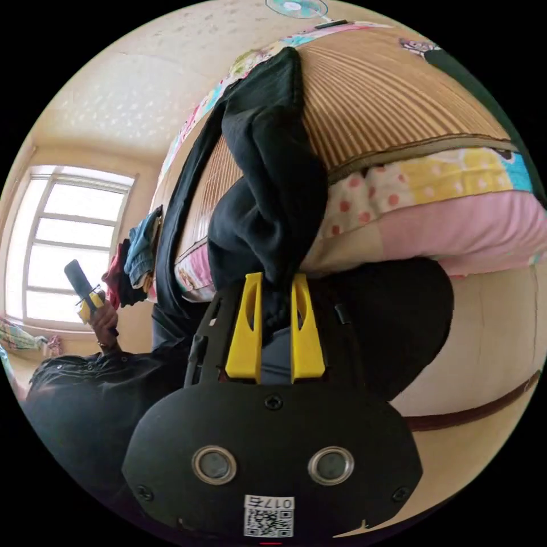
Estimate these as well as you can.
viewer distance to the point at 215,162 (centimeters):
28.4
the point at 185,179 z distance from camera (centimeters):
36.2
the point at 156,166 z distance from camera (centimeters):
137.6
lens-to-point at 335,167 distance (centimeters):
11.9
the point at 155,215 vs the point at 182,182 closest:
point at 182,182
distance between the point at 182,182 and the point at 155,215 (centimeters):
32.8
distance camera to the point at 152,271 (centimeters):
55.7
